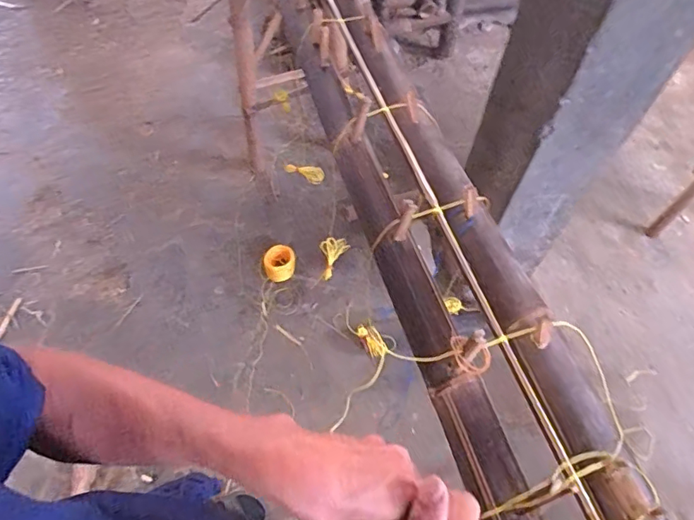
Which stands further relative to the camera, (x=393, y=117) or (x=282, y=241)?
(x=282, y=241)

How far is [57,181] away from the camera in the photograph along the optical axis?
73.57 inches

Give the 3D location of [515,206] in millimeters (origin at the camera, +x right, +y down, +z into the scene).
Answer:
(380, -124, 1120)

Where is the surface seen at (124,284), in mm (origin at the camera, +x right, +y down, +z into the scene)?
(-722, 75, 1575)

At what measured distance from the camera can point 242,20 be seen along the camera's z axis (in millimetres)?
1325

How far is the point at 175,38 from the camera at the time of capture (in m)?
2.412

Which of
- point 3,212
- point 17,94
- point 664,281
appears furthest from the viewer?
point 17,94

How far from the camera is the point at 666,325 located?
153.3 cm

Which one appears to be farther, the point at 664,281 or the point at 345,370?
the point at 664,281

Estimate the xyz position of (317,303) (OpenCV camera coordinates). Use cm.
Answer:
(-9.5, 13.0, 154.7)

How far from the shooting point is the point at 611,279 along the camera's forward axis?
62.99 inches

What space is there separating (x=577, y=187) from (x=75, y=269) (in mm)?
1524

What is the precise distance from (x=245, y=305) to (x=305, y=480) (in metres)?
1.263

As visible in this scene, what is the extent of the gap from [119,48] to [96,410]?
102.11 inches

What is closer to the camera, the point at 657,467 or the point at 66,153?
the point at 657,467

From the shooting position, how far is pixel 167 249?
161.2 centimetres

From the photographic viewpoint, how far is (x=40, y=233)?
174.0cm

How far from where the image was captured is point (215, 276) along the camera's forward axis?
158.8cm

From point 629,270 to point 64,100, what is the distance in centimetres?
230.6

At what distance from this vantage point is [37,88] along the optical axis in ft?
6.789

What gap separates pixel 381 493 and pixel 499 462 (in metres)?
0.208

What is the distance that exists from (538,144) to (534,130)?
0.127ft

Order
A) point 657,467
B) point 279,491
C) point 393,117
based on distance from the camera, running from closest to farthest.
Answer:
1. point 279,491
2. point 393,117
3. point 657,467
